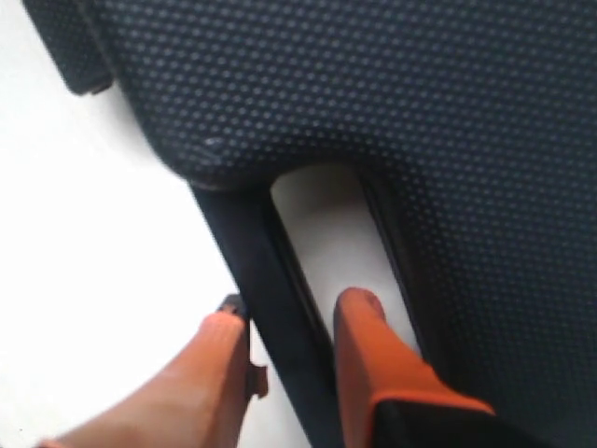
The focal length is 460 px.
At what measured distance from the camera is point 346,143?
89 millimetres

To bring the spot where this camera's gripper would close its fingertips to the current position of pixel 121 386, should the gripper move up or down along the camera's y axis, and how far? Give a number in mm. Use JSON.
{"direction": "down", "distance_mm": 33}

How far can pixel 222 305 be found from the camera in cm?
10.7

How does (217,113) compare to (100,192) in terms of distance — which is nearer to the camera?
(217,113)

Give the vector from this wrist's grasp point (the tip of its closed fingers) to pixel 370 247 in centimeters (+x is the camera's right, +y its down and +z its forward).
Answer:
(2.4, -1.8, 2.8)

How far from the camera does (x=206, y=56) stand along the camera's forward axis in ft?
0.266

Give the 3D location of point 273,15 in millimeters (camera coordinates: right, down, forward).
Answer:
(-4, -33, 81)

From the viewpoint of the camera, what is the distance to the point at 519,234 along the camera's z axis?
0.101 metres

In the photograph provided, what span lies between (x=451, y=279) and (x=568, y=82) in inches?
1.84

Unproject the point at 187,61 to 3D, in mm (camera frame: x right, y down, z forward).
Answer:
(-19, -25, 81)

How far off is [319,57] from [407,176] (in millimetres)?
31

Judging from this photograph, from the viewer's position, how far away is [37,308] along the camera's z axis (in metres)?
0.156

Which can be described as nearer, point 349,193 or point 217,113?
point 217,113

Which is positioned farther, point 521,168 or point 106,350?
point 106,350

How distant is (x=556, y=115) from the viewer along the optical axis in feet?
0.304

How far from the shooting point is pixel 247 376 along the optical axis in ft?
0.363

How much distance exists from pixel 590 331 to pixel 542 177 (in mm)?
42

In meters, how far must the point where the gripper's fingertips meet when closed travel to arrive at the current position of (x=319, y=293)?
0.034

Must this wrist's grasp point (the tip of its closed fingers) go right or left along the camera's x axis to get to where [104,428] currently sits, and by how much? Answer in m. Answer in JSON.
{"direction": "left", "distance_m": 0.025}

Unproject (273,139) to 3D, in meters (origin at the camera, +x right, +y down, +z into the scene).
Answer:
(-0.004, -0.012, 0.085)

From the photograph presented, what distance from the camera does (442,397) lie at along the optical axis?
0.242 ft

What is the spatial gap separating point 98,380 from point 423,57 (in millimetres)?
151

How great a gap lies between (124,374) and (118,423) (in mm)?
109

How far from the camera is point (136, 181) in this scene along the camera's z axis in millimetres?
141

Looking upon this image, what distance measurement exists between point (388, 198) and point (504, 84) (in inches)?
1.23
